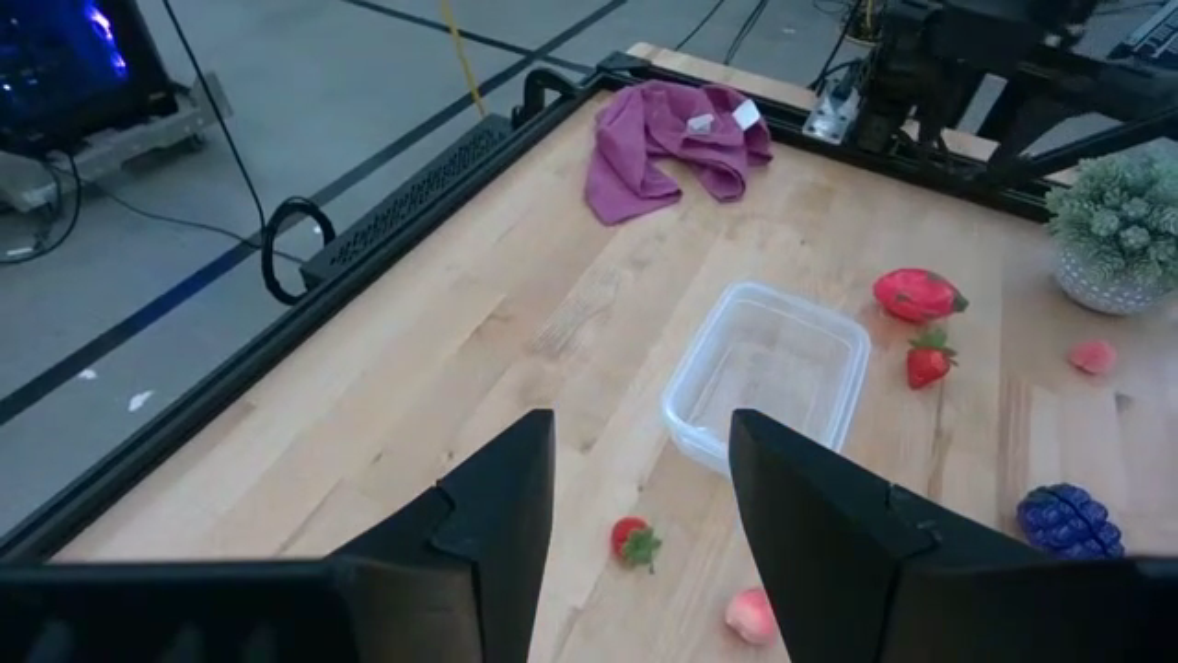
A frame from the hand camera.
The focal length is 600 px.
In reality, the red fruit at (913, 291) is 4.7 centimetres wide.
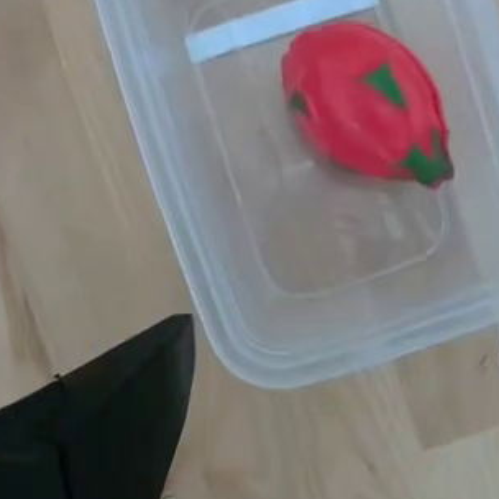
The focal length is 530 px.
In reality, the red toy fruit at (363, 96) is 4.9 centimetres wide.
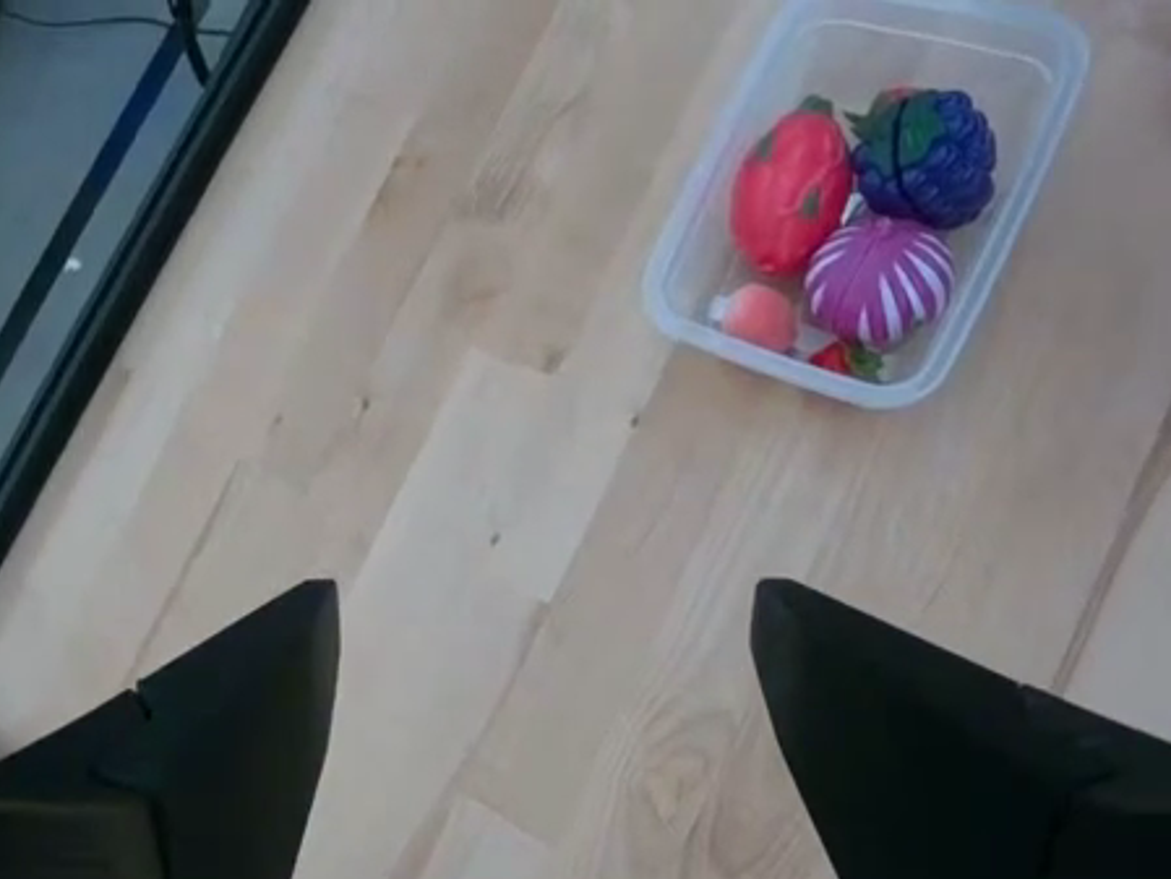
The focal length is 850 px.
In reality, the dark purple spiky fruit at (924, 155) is 5.3 centimetres wide.
